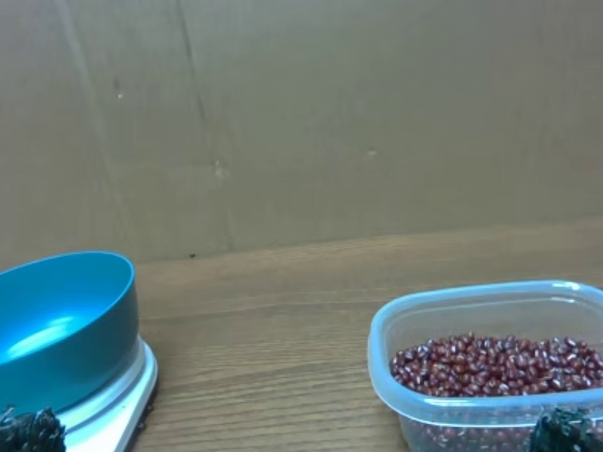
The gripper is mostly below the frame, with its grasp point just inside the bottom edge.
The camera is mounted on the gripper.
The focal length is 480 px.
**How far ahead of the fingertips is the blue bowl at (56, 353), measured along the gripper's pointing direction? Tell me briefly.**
18.2 centimetres along the approach axis.

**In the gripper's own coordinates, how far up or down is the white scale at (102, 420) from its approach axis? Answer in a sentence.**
Move 17.6 centimetres down.

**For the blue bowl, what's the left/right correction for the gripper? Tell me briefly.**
About 15.6 centimetres to the left, I think.

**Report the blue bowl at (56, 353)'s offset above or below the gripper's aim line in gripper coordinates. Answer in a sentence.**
Go 10.9 centimetres down.

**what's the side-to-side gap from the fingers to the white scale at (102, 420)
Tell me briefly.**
About 14.3 centimetres to the left.

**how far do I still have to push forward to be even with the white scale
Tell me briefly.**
19.5 centimetres in the pointing direction.

